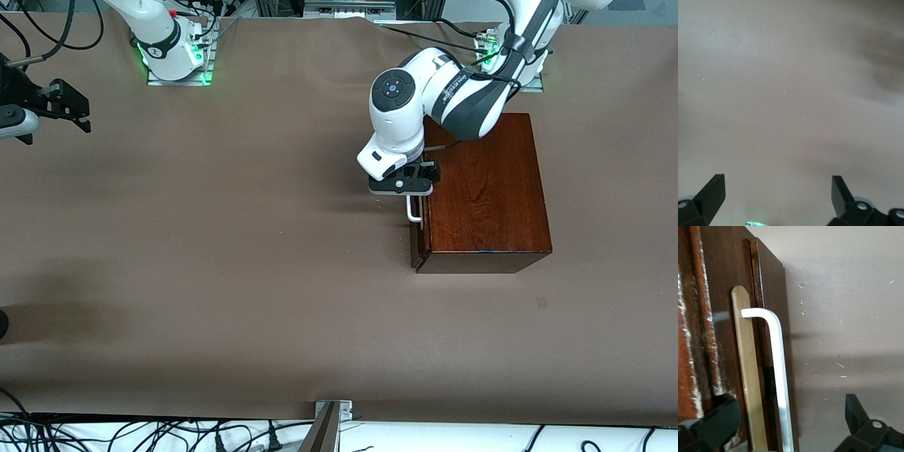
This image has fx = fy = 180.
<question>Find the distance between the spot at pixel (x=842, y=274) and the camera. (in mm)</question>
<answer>282</answer>
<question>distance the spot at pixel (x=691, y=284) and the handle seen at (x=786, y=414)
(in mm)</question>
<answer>127</answer>
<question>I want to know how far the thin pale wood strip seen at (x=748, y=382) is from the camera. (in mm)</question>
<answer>161</answer>
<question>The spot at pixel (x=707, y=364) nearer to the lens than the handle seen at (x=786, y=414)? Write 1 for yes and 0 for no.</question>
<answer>1</answer>
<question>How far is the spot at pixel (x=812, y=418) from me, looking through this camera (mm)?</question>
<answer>323</answer>
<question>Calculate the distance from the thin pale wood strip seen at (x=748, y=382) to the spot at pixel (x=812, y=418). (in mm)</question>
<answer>207</answer>
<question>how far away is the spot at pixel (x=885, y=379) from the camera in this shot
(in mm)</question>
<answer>288</answer>
